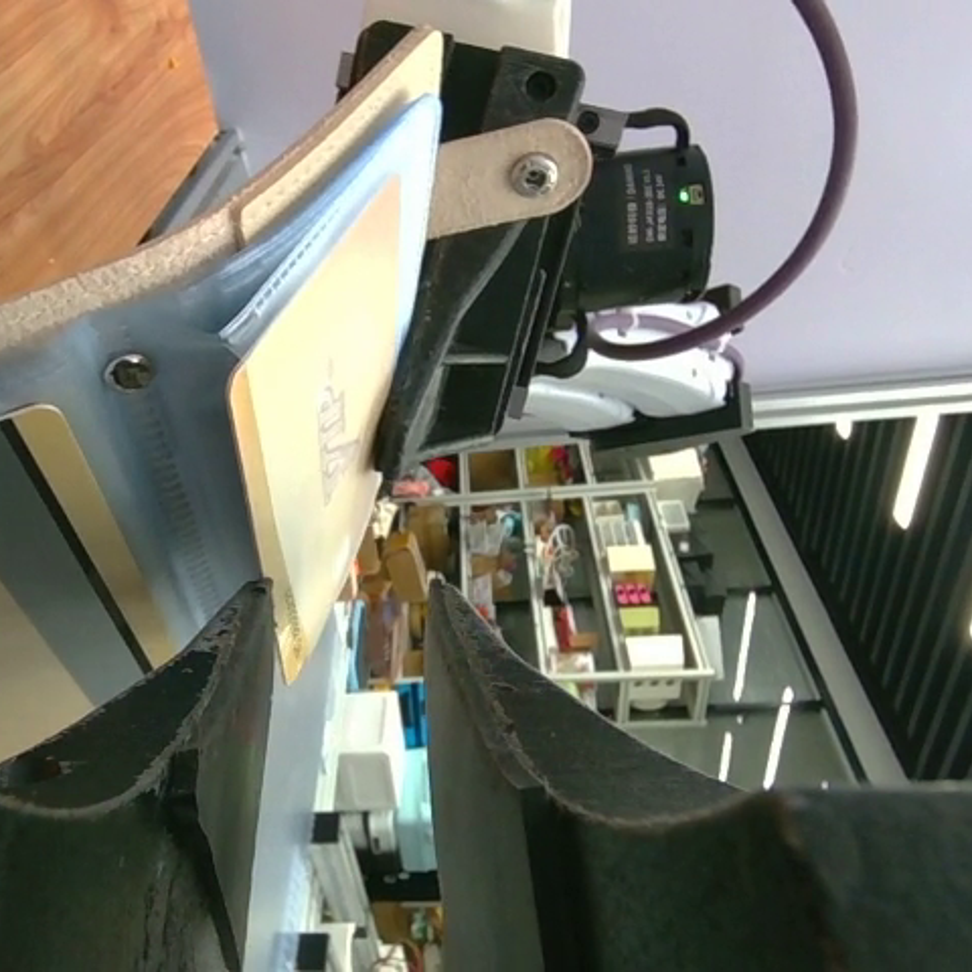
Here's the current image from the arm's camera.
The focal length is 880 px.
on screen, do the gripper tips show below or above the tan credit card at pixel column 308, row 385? below
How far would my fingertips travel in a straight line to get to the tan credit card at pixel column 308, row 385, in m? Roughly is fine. 0.04 m
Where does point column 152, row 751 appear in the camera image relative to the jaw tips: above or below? below
